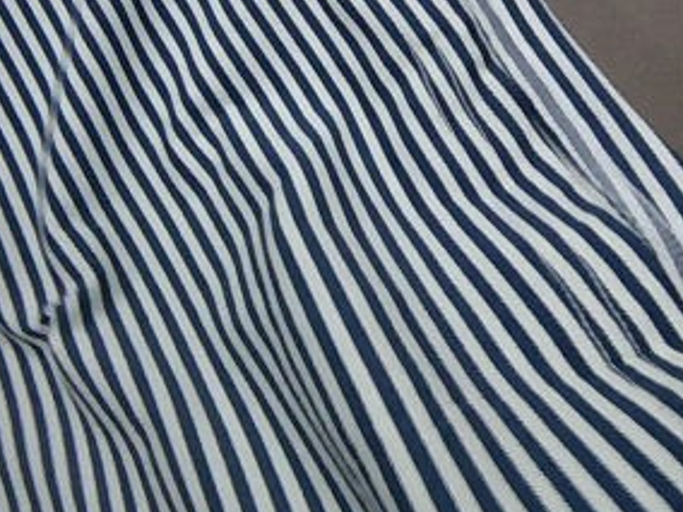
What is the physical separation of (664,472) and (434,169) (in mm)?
104

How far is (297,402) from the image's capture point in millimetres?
276

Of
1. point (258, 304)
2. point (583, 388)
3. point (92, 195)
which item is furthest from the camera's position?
point (92, 195)

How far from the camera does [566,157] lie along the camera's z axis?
0.30 metres

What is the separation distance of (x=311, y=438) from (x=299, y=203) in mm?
63

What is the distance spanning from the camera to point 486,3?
0.31 meters

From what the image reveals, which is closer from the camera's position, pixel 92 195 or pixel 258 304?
pixel 258 304

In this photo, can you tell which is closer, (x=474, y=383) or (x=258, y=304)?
(x=474, y=383)

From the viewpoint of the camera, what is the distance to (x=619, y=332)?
0.882 ft

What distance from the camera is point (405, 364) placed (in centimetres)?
26.7

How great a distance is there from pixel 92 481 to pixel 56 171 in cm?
8.9

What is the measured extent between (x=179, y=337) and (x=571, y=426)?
0.10 m

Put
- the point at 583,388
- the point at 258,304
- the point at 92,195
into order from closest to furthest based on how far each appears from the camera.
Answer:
the point at 583,388
the point at 258,304
the point at 92,195

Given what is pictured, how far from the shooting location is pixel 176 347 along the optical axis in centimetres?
29.3

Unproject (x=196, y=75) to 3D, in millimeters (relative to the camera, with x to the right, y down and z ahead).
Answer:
(-42, -52, 325)

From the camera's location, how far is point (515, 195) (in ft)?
0.96

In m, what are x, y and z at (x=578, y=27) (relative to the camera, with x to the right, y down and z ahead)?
(0.069, -0.067, 0.319)

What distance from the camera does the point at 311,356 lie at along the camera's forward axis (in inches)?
10.87

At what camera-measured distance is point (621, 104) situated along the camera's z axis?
29.8 centimetres

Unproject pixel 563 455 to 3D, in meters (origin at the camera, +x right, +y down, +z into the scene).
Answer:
(0.048, 0.043, 0.240)

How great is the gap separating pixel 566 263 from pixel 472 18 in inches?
3.09

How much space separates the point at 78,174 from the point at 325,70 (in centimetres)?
7.5
